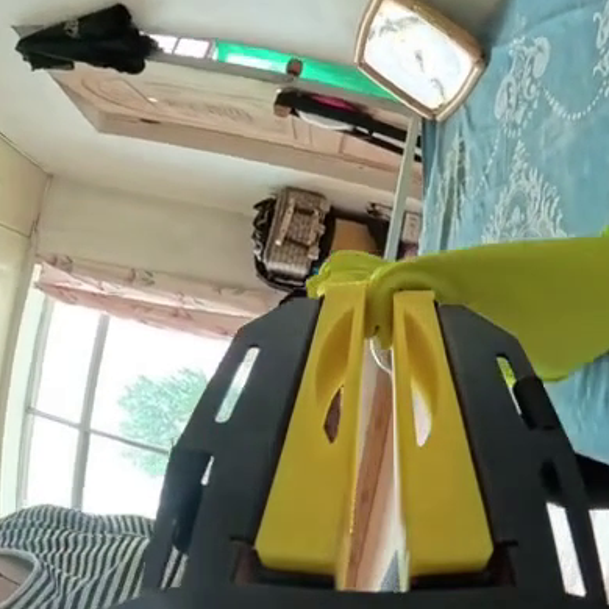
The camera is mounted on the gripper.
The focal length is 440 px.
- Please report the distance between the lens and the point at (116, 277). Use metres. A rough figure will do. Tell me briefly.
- 3.6 meters, roughly.
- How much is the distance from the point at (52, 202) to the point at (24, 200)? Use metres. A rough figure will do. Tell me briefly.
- roughly 0.3 meters
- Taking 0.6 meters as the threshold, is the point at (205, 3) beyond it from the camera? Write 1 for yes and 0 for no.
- 1
